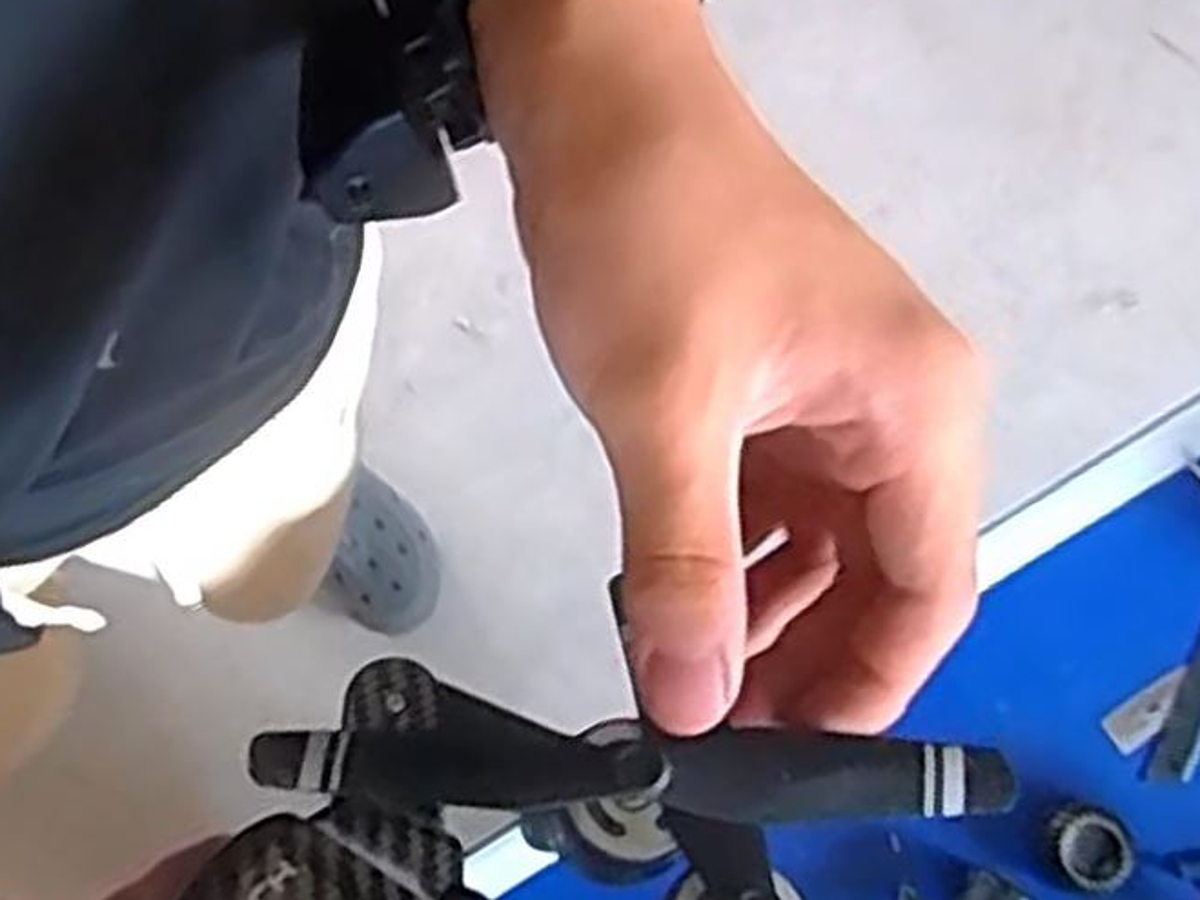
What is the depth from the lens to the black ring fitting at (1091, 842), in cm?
59.8
